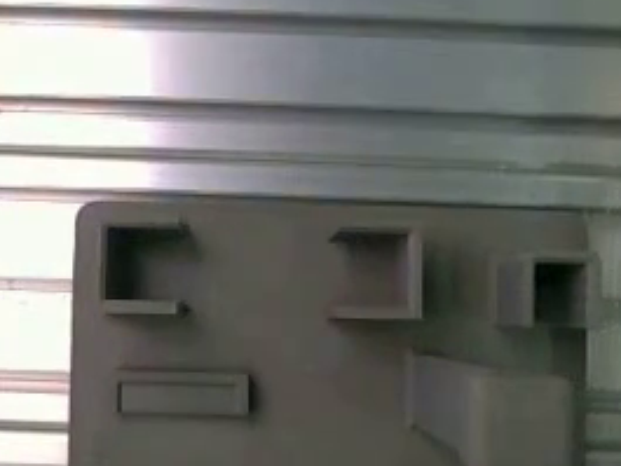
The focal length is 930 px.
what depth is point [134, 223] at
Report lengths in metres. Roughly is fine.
The distance from the camera to point [134, 223] comes out to 0.36 meters.

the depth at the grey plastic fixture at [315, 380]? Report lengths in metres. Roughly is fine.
In camera coordinates, the grey plastic fixture at [315, 380] has a depth of 0.39 meters.

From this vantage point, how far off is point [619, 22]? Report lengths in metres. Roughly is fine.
In this image, the depth of point [619, 22] is roughly 0.42 meters.

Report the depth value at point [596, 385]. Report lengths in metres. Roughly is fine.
From the viewpoint of this photo, point [596, 385] is 0.41 meters away.

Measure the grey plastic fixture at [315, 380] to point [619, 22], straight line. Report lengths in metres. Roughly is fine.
In the real scene, the grey plastic fixture at [315, 380] and point [619, 22] are separated by 0.21 meters, point to point.

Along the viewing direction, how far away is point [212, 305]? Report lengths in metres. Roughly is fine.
The camera is separated from point [212, 305] by 0.39 meters.

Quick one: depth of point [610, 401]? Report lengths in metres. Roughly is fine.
Point [610, 401] has a depth from the camera of 0.41 meters.

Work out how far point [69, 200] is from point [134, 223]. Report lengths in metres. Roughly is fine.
The real-world distance between point [69, 200] and point [134, 223] is approximately 0.06 meters.

